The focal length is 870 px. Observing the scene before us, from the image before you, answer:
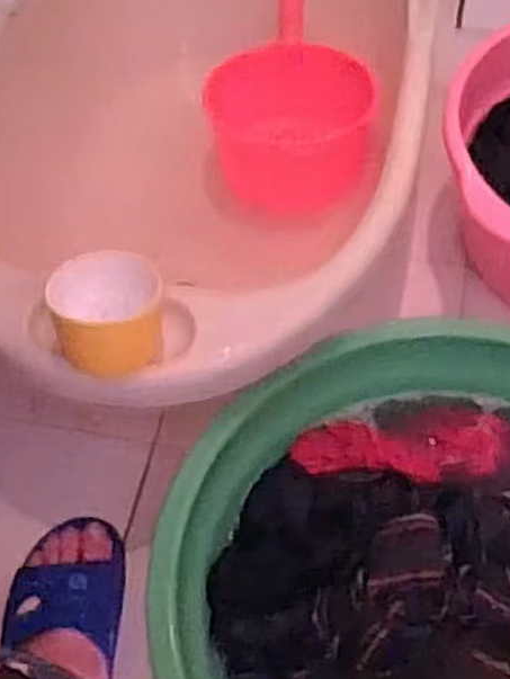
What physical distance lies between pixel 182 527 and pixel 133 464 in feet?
0.850

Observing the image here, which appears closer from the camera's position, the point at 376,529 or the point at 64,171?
the point at 376,529

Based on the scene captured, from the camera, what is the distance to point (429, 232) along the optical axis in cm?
106.6

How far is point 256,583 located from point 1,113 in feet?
2.172

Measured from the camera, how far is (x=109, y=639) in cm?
78.7

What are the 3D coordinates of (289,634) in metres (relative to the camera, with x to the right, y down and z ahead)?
(0.028, 0.239, 0.699)

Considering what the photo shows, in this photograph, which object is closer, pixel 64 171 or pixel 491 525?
pixel 491 525

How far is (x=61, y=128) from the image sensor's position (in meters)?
1.105

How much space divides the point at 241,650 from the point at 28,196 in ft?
2.114

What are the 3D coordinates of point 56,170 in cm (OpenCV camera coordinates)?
(-24.8, -21.1, 111.2)

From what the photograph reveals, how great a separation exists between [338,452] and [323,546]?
3.67 inches

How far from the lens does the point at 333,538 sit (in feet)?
2.407

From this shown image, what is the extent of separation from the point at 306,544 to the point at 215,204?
20.22 inches

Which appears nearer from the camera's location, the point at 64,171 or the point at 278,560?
the point at 278,560

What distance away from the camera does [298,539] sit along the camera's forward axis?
0.733 meters

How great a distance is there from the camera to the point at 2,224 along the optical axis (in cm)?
108.7

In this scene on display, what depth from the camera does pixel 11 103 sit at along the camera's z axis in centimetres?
107.3

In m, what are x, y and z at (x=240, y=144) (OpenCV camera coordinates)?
(-0.018, -0.237, 1.080)

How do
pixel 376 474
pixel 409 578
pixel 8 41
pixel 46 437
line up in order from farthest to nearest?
1. pixel 8 41
2. pixel 46 437
3. pixel 376 474
4. pixel 409 578

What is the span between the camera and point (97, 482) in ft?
3.046

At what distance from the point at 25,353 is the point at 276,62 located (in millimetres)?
533

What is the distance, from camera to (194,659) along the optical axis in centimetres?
65.7

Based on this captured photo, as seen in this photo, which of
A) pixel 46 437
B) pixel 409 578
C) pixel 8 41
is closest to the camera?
pixel 409 578
